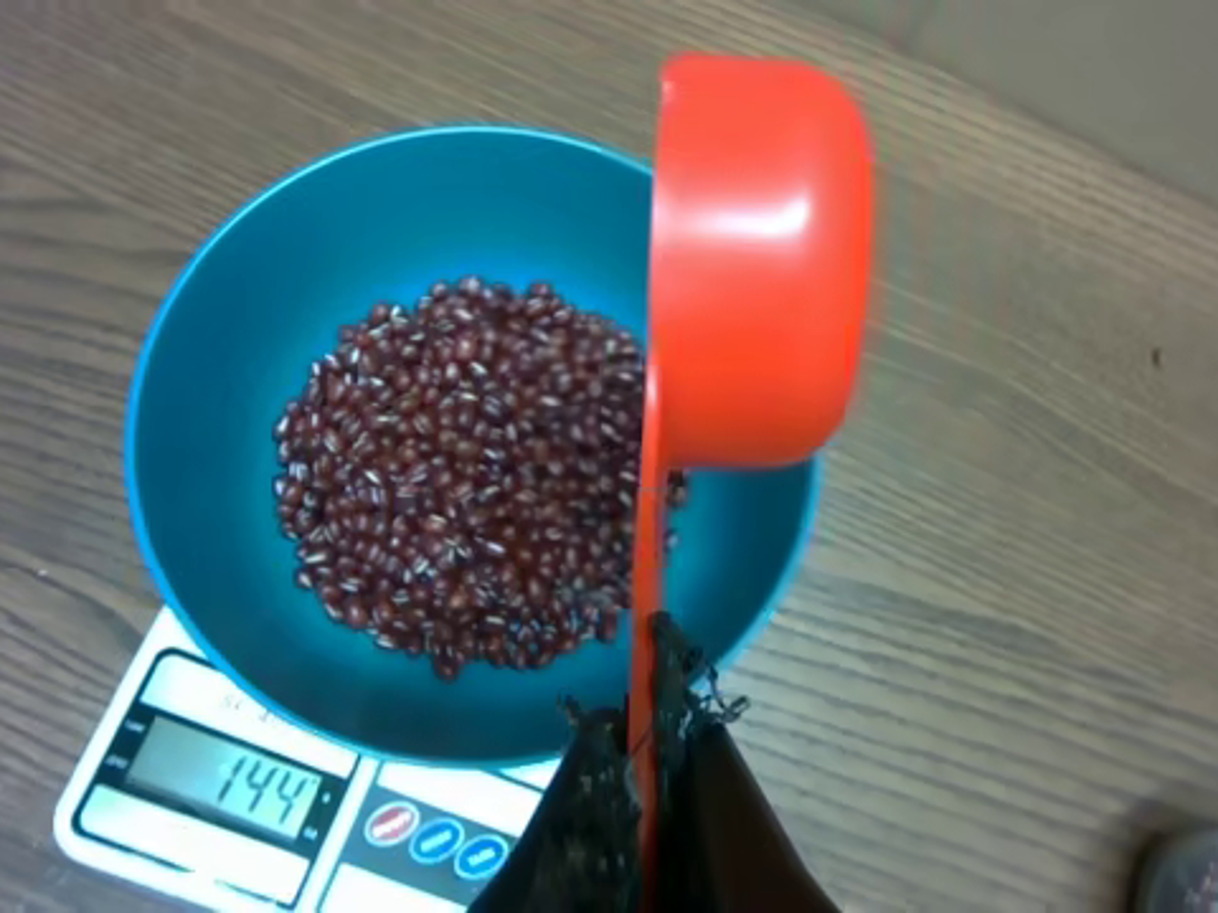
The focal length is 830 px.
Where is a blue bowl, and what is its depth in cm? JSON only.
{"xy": [511, 204], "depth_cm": 24.9}
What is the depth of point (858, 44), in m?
0.40
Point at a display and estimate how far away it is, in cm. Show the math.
Pixel: (201, 769)
Opposite edges: (141, 748), (309, 807)
Span in pixels = √((309 - 141)² + (807 - 748)²) = 178 px
True span ≈ 5.1 cm
Distance from the camera = focal length × true span / span in pixels = 830 × 5.1 / 178 = 23.8 cm
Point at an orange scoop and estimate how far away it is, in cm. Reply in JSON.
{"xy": [765, 186], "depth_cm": 9.8}
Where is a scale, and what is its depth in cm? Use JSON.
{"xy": [229, 810], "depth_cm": 24.1}
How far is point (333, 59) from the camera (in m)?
0.34
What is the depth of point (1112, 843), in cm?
30.6
